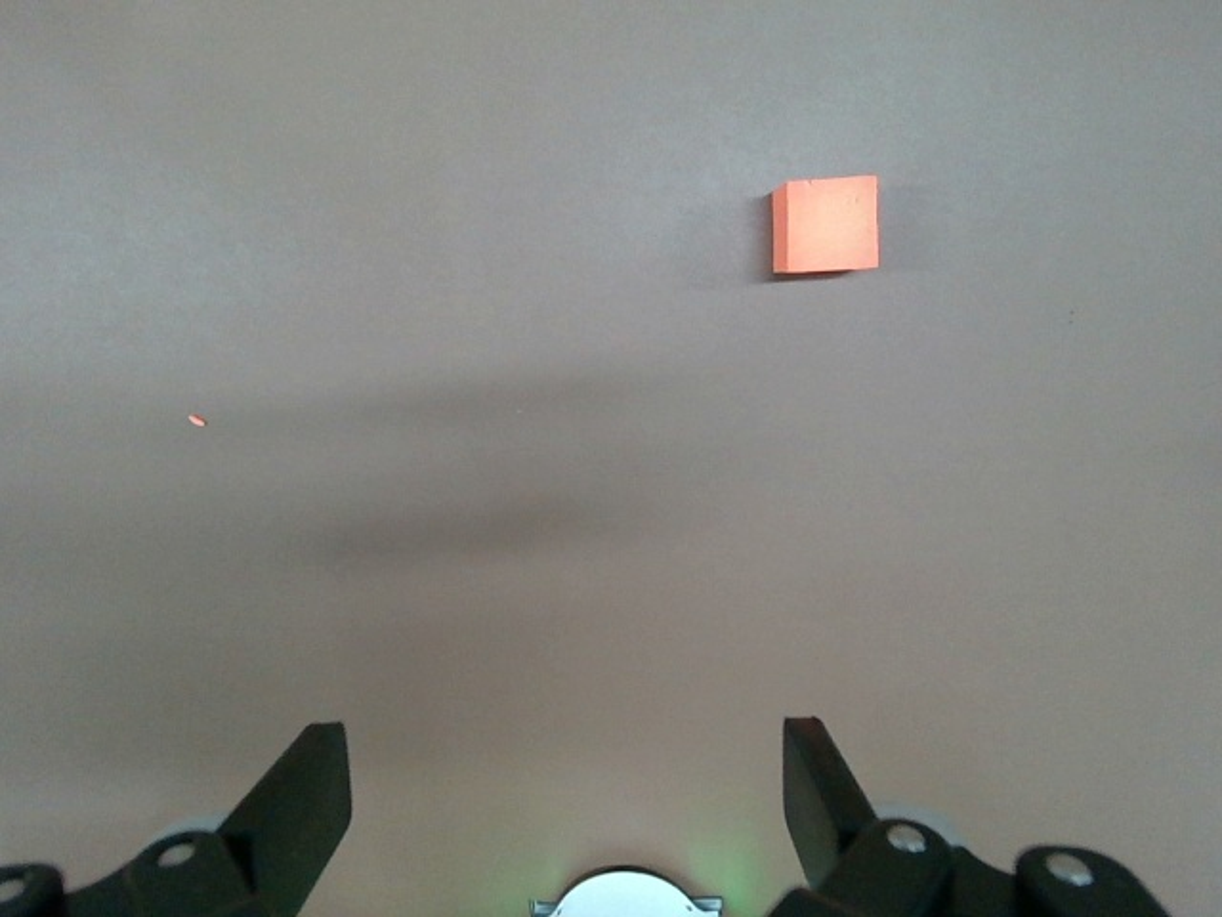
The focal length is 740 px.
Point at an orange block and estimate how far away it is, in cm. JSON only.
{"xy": [825, 228], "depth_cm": 50.0}
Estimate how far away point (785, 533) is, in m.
0.608
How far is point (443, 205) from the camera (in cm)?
55.9
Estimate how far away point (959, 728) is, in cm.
64.3
